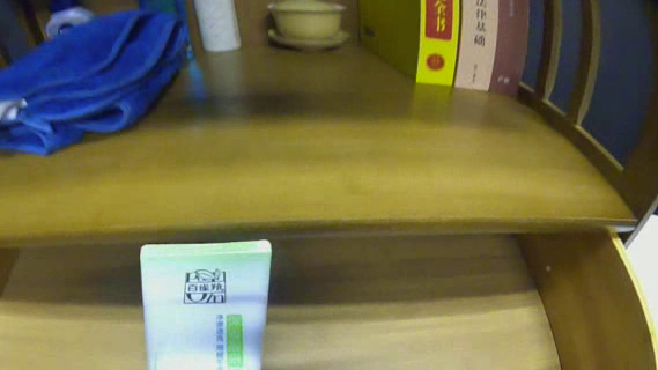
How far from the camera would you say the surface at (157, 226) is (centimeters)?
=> 15.8 centimetres
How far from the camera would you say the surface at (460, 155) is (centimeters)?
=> 22.1 centimetres
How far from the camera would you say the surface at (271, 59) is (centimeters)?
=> 36.2 centimetres
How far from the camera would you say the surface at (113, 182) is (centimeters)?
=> 18.3 centimetres
